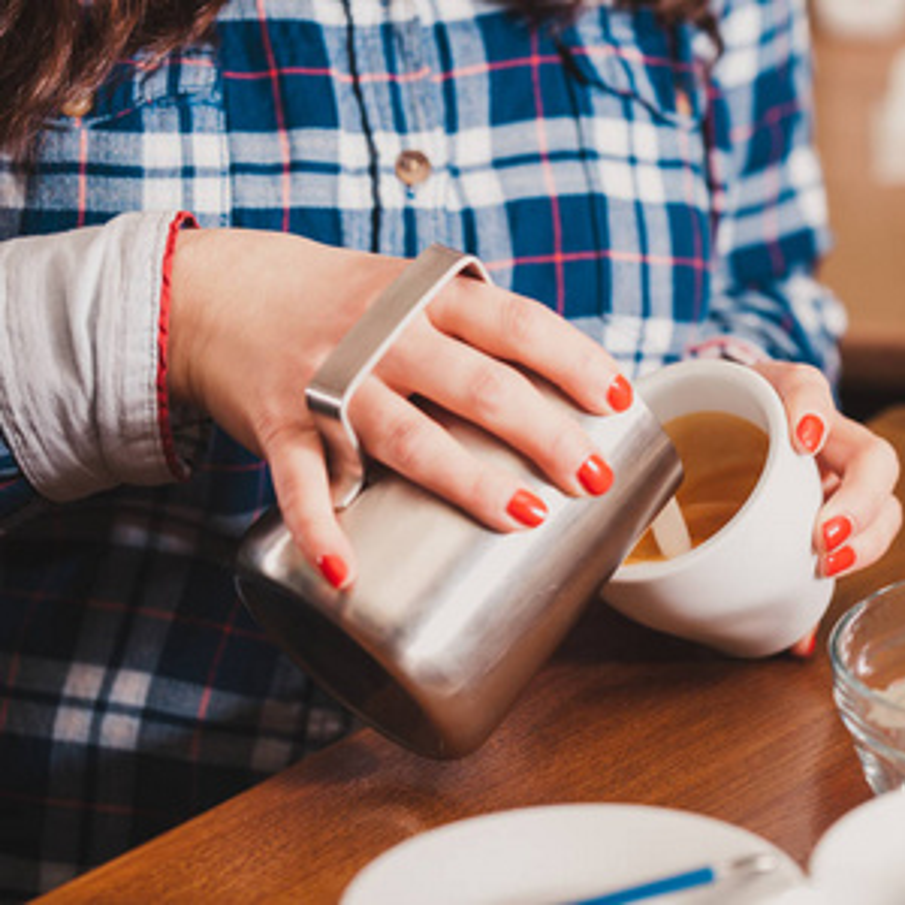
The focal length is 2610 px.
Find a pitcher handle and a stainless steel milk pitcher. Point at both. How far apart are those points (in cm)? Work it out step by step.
Pitcher handle: at (369, 354), depth ≈ 68.5 cm
Stainless steel milk pitcher: at (441, 562), depth ≈ 70.0 cm
Difference in the image plane ≈ 5.8 cm
Depth difference = 70.0 - 68.5 = 1.5 cm
Total distance = sqrt(difference in the image plane^2 + depth difference^2) = sqrt(5.8^2 + 1.5^2) = 6.0 cm
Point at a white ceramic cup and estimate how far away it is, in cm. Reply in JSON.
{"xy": [752, 547], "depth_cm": 76.4}
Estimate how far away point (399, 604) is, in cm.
69.3
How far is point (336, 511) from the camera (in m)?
0.71
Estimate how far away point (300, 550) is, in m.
0.70
